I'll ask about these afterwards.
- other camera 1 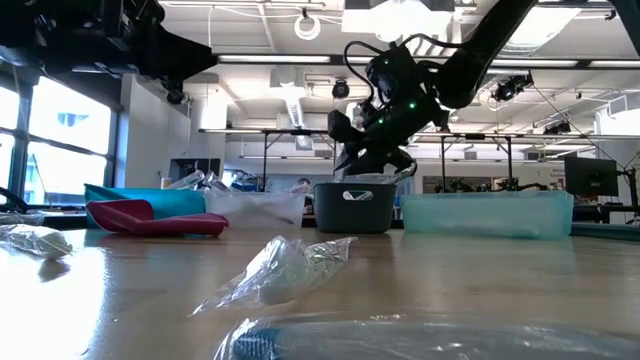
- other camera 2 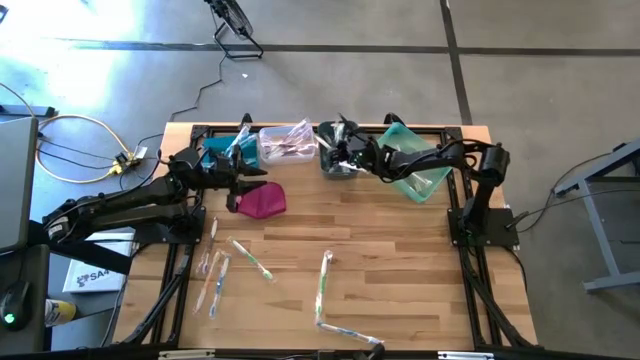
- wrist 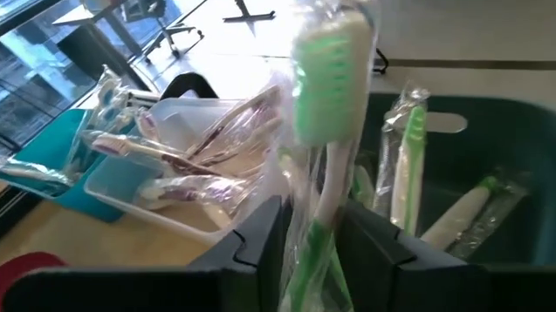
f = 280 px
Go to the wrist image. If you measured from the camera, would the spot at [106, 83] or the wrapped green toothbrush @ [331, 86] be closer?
the wrapped green toothbrush @ [331, 86]
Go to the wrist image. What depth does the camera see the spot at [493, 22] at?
approx. 1606 mm
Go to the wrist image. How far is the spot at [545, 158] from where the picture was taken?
approx. 136 mm
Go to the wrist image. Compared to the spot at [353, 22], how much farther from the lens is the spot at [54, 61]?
approx. 2662 mm
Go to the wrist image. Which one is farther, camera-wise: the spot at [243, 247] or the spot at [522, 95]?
the spot at [522, 95]
